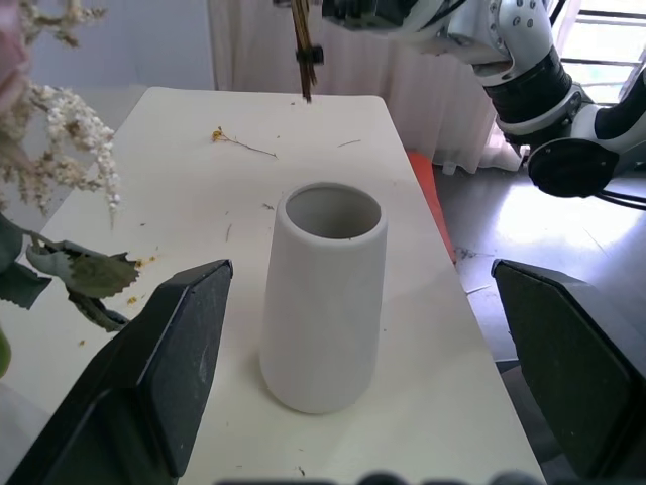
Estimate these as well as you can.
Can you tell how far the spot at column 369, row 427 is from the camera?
0.255m.
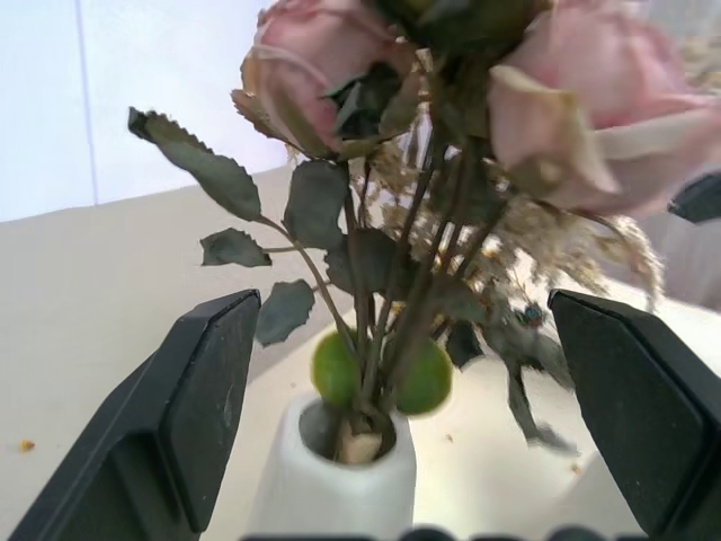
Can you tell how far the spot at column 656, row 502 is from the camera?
0.068m.
